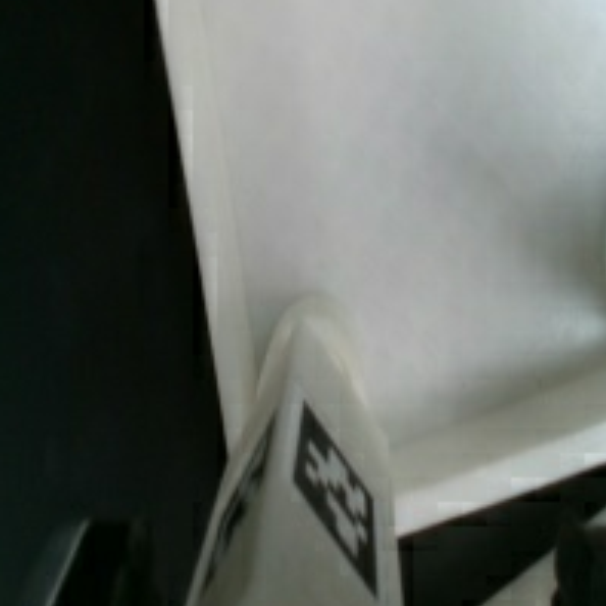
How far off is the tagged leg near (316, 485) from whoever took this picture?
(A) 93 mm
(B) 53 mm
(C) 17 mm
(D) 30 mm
(A) 93 mm
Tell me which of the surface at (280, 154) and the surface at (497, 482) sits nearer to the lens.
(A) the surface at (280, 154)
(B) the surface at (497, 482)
(B) the surface at (497, 482)
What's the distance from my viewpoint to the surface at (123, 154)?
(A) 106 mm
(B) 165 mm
(B) 165 mm
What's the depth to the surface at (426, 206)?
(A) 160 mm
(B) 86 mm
(A) 160 mm
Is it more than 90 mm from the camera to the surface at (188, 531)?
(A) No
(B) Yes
(B) Yes
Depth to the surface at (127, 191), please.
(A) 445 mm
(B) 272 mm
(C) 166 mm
(C) 166 mm
